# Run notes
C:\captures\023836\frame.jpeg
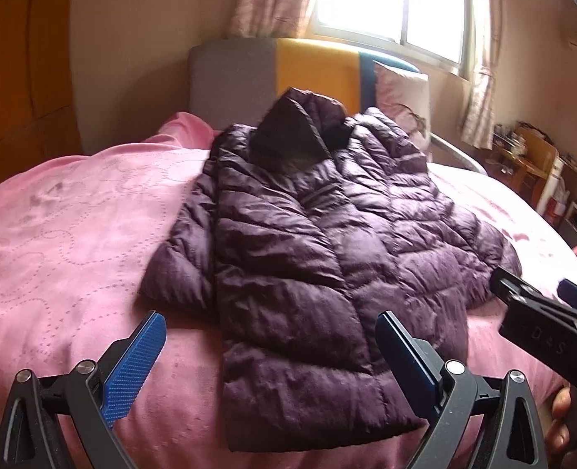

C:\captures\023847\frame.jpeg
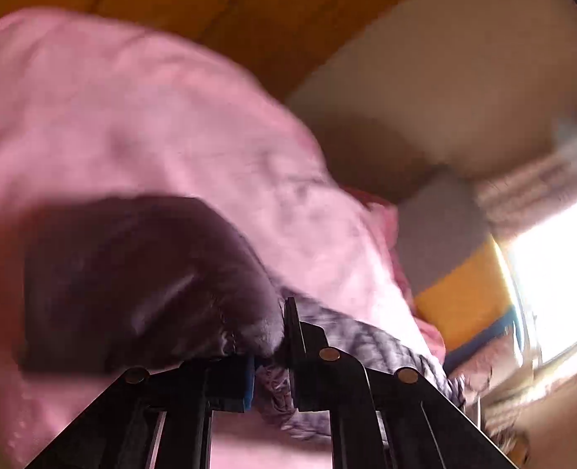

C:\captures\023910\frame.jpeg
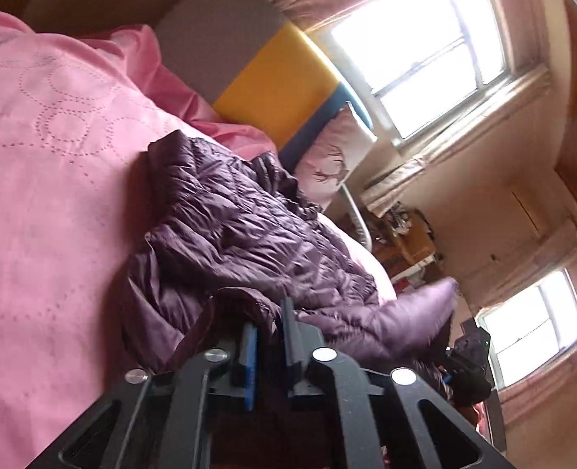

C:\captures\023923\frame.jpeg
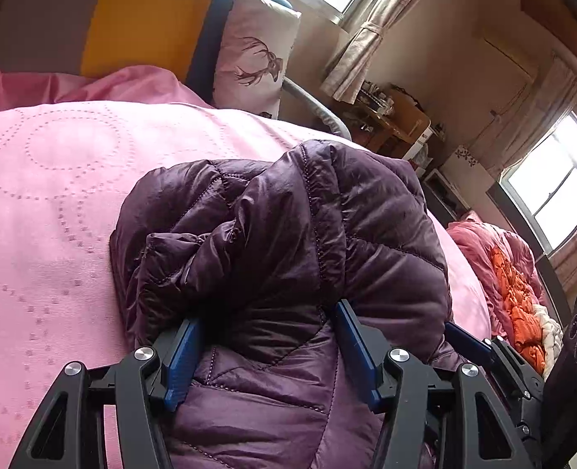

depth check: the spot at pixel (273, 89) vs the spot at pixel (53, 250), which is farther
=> The spot at pixel (273, 89)
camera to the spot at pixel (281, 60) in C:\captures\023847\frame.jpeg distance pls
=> Approx. 1006mm
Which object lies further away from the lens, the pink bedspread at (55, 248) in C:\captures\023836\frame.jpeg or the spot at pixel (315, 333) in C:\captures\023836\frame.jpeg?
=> The pink bedspread at (55, 248) in C:\captures\023836\frame.jpeg
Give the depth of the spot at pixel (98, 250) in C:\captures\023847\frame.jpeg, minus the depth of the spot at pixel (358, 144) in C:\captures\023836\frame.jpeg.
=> -280mm
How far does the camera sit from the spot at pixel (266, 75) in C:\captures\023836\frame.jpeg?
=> Approx. 924mm
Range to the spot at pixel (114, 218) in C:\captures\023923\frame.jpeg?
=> Approx. 146mm
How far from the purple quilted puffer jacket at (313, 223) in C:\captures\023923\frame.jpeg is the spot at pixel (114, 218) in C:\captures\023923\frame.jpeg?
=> Approx. 129mm
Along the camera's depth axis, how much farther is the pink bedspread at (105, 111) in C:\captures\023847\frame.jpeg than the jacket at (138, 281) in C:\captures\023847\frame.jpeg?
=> Approx. 84mm
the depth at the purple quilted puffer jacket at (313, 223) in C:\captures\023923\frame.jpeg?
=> Approx. 121mm
